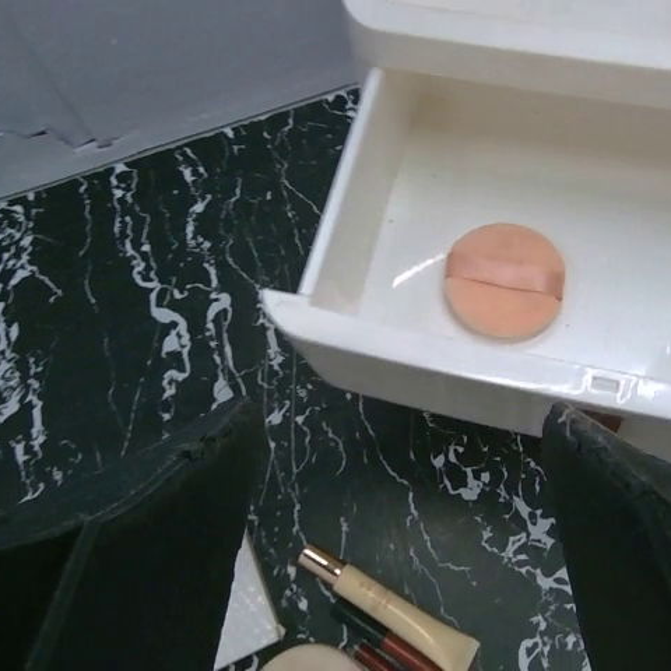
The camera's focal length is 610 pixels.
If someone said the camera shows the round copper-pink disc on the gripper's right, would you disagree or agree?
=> agree
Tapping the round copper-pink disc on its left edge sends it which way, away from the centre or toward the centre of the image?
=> away from the centre
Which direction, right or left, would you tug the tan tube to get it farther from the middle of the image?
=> right
